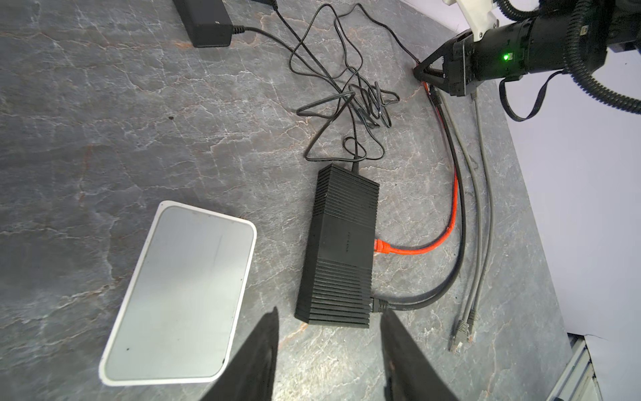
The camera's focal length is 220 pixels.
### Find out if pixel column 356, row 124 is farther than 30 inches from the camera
no

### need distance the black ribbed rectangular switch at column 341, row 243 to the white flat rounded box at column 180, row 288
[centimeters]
13.2 centimeters

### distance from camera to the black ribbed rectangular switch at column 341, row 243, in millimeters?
217 millimeters

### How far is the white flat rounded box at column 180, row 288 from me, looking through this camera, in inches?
6.0 inches

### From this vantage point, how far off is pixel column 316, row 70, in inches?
11.0 inches

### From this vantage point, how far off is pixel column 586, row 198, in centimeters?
49.0 centimeters

